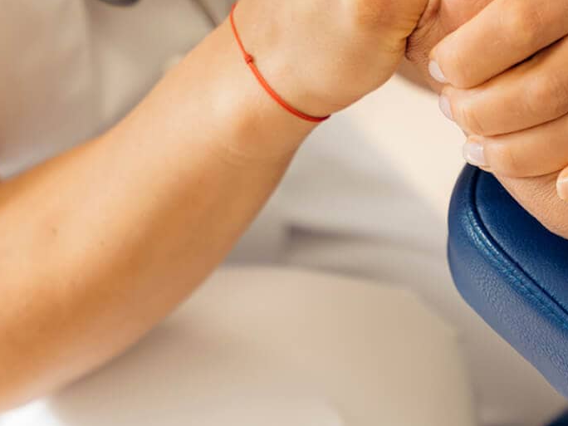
(1) So how far is the red string bracelet at <261, 75> from pixel <318, 174> (cm)? A rough figure will do.
Solution: 28
(2) Give me the depth of the red string bracelet at <261, 75>. Give it in cm. A rough figure will do.
Solution: 92
(3) Farther one, pixel <318, 174> or pixel <506, 74>?
Solution: pixel <318, 174>
(4) the depth at pixel <510, 162> (cm)? A rough figure will do.
Solution: 88
(5) Camera-to-pixel <128, 259> range (cm)? A rough figure will do.
Solution: 96
